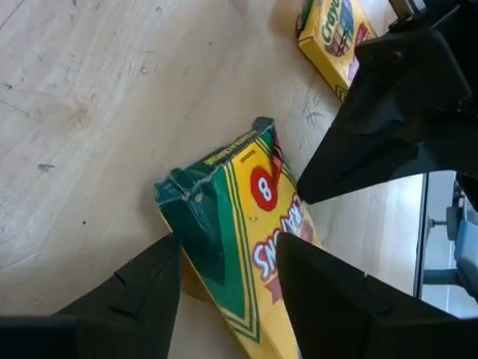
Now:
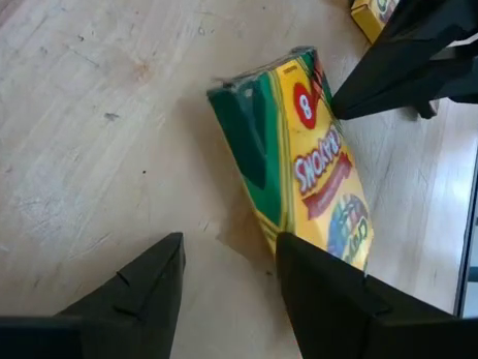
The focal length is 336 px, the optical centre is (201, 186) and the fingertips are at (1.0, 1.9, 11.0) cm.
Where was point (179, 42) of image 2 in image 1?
[120, 84]
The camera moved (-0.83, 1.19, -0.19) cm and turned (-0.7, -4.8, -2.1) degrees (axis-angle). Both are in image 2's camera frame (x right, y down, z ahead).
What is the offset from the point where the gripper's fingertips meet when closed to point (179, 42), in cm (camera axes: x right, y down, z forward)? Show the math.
Same point in image 1: (120, 84)
Lens distortion: small
Without the rotation = (120, 84) rotated by (0.7, 4.8, 2.1) degrees = (153, 79)
Disparity in y = 79 - 42 = 37 px
Pixels from centre = 79 - 186 = -107 px
Depth = (focal length * move down - pixels from centre * move ahead) / disparity = (336 * 1.19 - (-107) * (-0.19)) / 37 = (399.84 - 20.33) / 37 = 379.51 / 37 = 10.3 cm
Right of the camera = (x - centre x) * depth / focal length = (179 - 201) * 10.3 / 336 = -0.7 cm
Down from the camera = (y - centre y) * depth / focal length = (42 - 186) * 10.3 / 336 = -4.4 cm
From the fingertips = (right, down, depth) - fingertips = (-0.7, -4.4, 10.3) - (1.0, 1.9, 11.0) = (-1.7, -6.3, -0.7) cm
Would closing now pinch that exact spot? no
